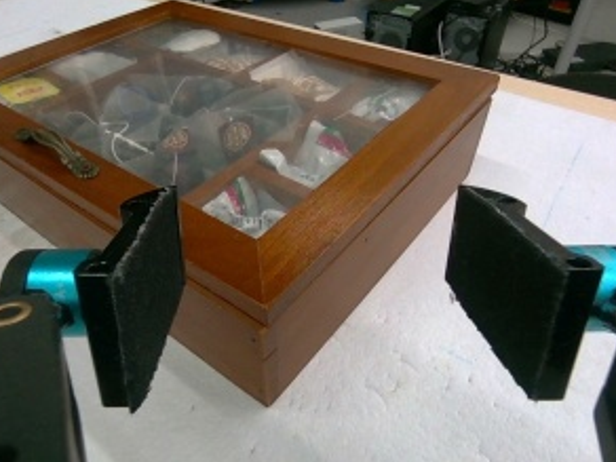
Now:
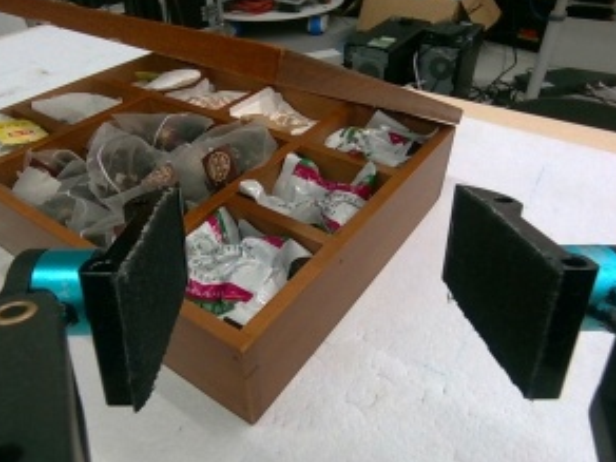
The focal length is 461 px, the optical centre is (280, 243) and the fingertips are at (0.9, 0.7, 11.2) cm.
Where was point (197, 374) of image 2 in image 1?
[212, 353]
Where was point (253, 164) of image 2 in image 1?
[275, 132]
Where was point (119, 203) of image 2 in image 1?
[131, 170]
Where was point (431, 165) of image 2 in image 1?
[462, 141]
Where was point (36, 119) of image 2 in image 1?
[48, 78]
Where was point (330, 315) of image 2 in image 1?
[351, 296]
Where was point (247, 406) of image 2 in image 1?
[263, 388]
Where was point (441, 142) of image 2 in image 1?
[475, 117]
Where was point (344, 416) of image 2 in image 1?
[364, 402]
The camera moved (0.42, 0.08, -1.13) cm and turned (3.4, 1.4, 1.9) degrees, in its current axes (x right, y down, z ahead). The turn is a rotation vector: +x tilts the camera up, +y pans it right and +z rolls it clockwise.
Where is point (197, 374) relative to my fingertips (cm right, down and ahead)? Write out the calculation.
Match in image 1: (212, 353)
Lens distortion: small
Without the rotation = (212, 353) rotated by (-3.4, -1.4, -1.9) degrees = (203, 385)
Parallax in y = 385 - 374 = 11 px
Pixels from centre = 385 - 243 = 142 px
Depth = (focal length * move down - pixels from centre * move ahead) / parallax = (461 * 0.08 - 142 * (-1.13)) / 11 = (36.88 - (-160.46)) / 11 = 197.34 / 11 = 17.9 cm
Right of the camera = (x - centre x) * depth / focal length = (197 - 280) * 17.9 / 461 = -3.2 cm
Down from the camera = (y - centre y) * depth / focal length = (374 - 243) * 17.9 / 461 = 5.1 cm
Offset = (right, down, depth) - fingertips = (-3.2, 5.1, 17.9) - (0.9, 0.7, 11.2) = (-4.1, 4.4, 6.7) cm
Between the fingers? no
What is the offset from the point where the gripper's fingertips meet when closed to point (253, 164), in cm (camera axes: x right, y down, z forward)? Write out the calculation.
Match in image 1: (275, 132)
Lens distortion: small
Without the rotation = (275, 132) rotated by (-3.4, -1.4, -1.9) degrees = (261, 161)
Parallax in x = 261 - 253 = 8 px, too small to triangulate
Depth ~ 23.9 cm
Right of the camera = (x - centre x) * depth / focal length = (253 - 280) * 23.9 / 461 = -1.4 cm
Down from the camera = (y - centre y) * depth / focal length = (164 - 243) * 23.9 / 461 = -4.1 cm
Offset = (right, down, depth) - fingertips = (-1.4, -4.1, 23.9) - (0.9, 0.7, 11.2) = (-2.3, -4.8, 12.7) cm
Between the fingers? no
